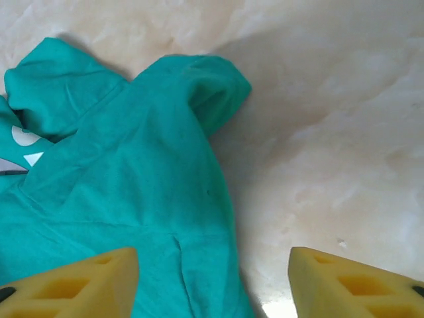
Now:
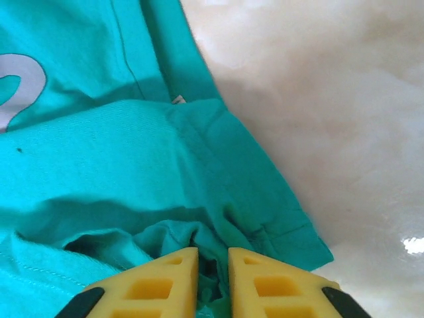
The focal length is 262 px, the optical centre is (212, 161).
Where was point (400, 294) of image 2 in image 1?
out of view
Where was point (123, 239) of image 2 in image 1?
out of view
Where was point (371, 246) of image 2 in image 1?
out of view
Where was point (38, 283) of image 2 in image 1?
out of view
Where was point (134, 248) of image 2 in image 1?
out of view
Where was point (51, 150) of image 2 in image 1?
out of view
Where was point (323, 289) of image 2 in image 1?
on the gripper
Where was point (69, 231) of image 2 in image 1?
out of view
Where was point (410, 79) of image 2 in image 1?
out of view
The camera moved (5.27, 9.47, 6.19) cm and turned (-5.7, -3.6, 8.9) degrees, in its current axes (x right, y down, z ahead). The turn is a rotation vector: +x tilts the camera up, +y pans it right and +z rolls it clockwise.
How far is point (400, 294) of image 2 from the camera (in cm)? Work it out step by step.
In image 1: out of view, so can't triangulate
Depth ≈ 9.5 cm
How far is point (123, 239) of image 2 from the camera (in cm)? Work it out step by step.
In image 1: out of view, so can't triangulate
Depth ≈ 11.1 cm
